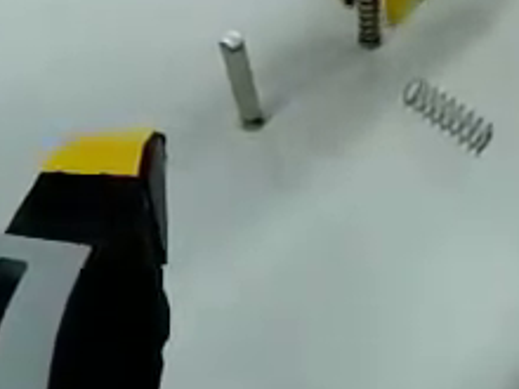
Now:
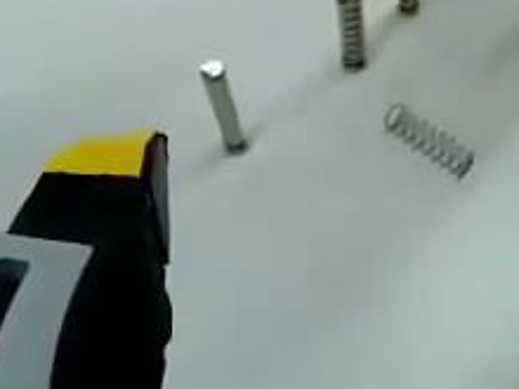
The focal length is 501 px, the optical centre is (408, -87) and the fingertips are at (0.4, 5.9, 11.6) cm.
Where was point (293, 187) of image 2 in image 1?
[310, 163]
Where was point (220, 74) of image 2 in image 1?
[239, 44]
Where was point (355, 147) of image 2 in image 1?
[372, 123]
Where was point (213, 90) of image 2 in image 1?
[231, 62]
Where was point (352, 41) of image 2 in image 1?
[368, 17]
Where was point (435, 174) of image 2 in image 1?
[453, 149]
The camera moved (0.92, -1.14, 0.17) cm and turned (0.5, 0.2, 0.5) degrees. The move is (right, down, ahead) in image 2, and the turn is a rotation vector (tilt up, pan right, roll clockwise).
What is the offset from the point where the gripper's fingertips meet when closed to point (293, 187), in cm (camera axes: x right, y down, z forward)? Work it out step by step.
In image 1: (310, 163)
Lens distortion: too large to triangulate
Estimated depth ~ 21.8 cm
Right of the camera ~ -5.7 cm
Down from the camera ~ 13.6 cm
From the fingertips = (right, down, depth) - fingertips = (-5.7, 13.6, 21.8) - (0.4, 5.9, 11.6) = (-6.1, 7.7, 10.2) cm
Would the fingertips close on that exact spot? no
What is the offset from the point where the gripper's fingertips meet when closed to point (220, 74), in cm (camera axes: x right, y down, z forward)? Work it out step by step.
In image 1: (239, 44)
Lens distortion: too large to triangulate
Estimated depth ~ 21.3 cm
Right of the camera ~ -8.7 cm
Down from the camera ~ 7.5 cm
From the fingertips = (right, down, depth) - fingertips = (-8.7, 7.5, 21.3) - (0.4, 5.9, 11.6) = (-9.1, 1.6, 9.7) cm
Would the fingertips close on that exact spot? no
